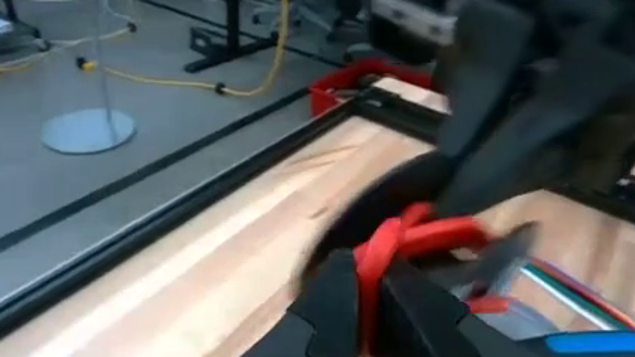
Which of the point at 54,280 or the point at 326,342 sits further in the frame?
the point at 54,280

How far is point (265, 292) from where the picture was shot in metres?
0.471

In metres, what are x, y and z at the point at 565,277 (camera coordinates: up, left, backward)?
(-0.106, -0.266, -0.518)

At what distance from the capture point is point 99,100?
8.621 ft

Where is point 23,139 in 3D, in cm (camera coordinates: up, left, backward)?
(18.2, 138.5, -224.0)

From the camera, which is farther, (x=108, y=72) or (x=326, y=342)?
(x=108, y=72)

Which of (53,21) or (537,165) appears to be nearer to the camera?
(537,165)

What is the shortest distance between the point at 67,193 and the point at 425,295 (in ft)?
6.974

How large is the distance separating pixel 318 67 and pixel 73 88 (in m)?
1.561

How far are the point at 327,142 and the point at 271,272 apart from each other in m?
0.287

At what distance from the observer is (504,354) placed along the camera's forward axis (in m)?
0.060

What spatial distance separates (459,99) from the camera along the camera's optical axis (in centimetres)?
17.1

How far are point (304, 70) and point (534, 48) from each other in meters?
3.208

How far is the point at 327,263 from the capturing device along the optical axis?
0.316 feet

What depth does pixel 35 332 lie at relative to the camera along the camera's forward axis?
0.404 m

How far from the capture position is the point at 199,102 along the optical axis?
275.6 centimetres

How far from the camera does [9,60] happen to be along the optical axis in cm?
293.9
